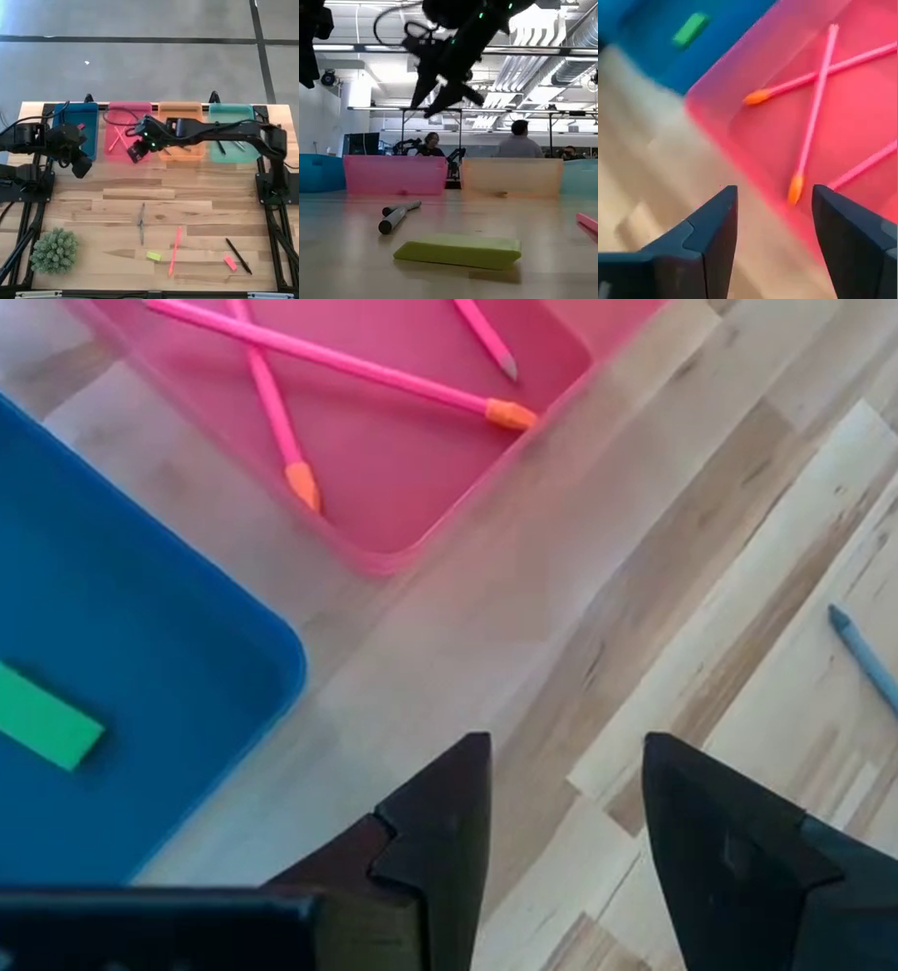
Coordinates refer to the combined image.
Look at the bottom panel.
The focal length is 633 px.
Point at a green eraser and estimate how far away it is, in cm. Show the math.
Location: (27, 713)
Endpoints: (16, 740), (47, 691)
Size in pixels = √((47 − 16)² + (740 − 691)²) = 58 px
Physical size ≈ 2.1 cm
Depth = focal length × physical size ÷ size in pixels = 633 × 2.1 ÷ 58 = 22.9 cm
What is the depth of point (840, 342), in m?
0.359
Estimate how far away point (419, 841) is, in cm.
6.7
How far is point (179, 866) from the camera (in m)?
0.246
